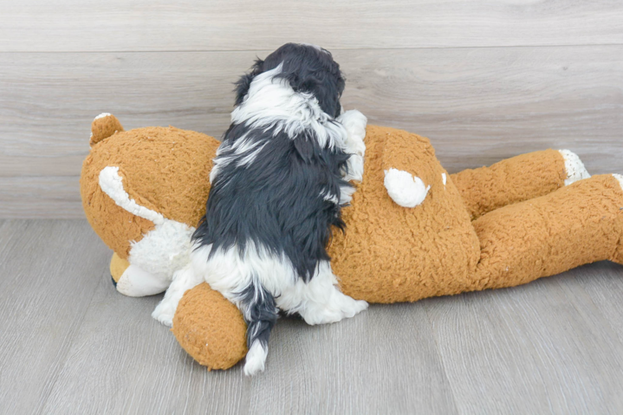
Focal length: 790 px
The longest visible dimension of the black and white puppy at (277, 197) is 30.3 cm.
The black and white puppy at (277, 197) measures 11.9 cm across.
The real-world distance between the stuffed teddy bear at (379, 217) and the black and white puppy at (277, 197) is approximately 11.1 cm.
